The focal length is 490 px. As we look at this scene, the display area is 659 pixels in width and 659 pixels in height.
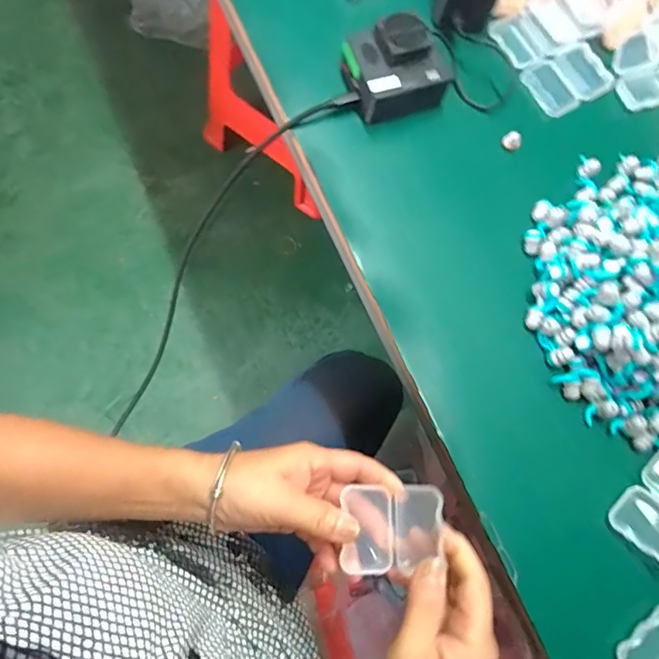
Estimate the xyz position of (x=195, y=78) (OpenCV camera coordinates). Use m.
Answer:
(-0.339, -0.631, 1.245)

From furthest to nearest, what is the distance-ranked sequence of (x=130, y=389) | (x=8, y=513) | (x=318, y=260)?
(x=318, y=260) → (x=130, y=389) → (x=8, y=513)

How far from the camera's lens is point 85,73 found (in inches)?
49.66

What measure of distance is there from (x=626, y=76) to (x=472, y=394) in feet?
1.163

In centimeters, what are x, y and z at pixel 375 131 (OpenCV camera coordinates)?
(4.1, -17.8, 44.8)

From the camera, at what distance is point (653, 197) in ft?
1.477

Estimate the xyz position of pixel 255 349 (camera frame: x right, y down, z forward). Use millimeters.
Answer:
(-171, 47, 1119)

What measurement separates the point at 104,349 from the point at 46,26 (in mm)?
886

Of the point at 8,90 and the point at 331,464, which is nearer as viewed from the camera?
the point at 331,464

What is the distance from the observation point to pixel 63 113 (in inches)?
48.42

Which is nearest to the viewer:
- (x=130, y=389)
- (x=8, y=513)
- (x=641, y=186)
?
(x=8, y=513)

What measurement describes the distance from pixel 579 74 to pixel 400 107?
0.185m

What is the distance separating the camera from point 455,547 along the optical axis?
0.306m

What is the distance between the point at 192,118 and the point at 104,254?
0.404 metres

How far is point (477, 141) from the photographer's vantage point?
45.6 cm

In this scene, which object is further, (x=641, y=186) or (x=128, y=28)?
(x=128, y=28)

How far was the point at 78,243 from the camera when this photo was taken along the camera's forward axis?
115.0 centimetres

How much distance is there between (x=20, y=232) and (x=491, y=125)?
111.2 cm

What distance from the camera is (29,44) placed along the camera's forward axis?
1268mm

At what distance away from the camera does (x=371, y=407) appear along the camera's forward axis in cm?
61.8

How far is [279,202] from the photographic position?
1200 millimetres

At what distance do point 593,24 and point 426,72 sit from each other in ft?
0.693
